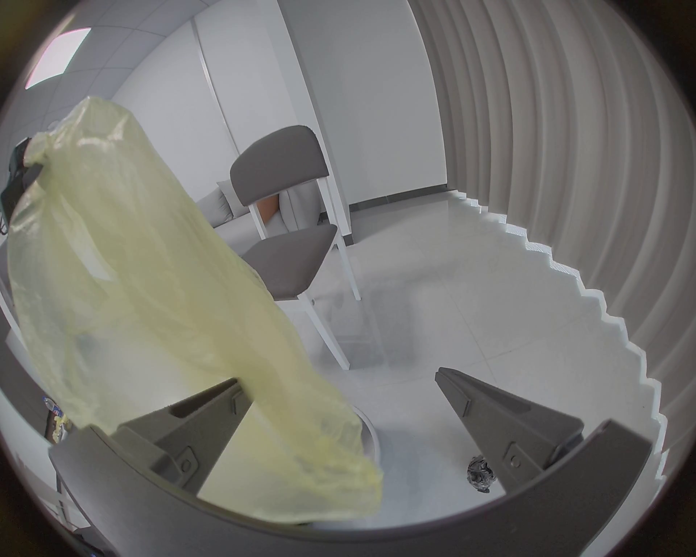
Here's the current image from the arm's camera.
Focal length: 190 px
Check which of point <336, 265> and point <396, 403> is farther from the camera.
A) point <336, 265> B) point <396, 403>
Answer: A
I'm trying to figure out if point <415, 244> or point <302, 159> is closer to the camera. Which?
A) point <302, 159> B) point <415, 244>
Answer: A
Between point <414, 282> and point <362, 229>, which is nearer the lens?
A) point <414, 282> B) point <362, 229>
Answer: A
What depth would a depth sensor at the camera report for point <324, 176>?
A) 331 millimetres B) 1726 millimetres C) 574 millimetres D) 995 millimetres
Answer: C
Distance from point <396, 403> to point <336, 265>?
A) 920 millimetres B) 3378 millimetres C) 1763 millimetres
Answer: A
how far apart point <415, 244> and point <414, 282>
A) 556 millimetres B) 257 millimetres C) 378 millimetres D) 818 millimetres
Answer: C
